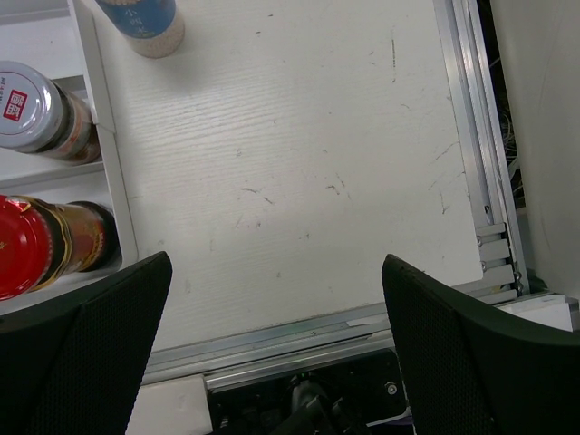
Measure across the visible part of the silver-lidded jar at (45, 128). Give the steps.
Real size: about 5.6 cm
Opposite edges: (40, 155), (55, 83)
Size in the image = sqrt((55 - 40)^2 + (155 - 83)^2) = 74 px
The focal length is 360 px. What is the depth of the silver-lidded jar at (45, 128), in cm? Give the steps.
Depth = focal length * real size / size in the image = 360 * 5.6 / 74 = 27.2 cm
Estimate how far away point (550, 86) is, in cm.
36.6
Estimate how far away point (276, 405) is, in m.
0.360
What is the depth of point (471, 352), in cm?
7.4
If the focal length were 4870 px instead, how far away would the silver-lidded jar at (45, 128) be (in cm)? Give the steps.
Depth = focal length * real size / size in the image = 4870 * 5.6 / 74 = 368.5 cm
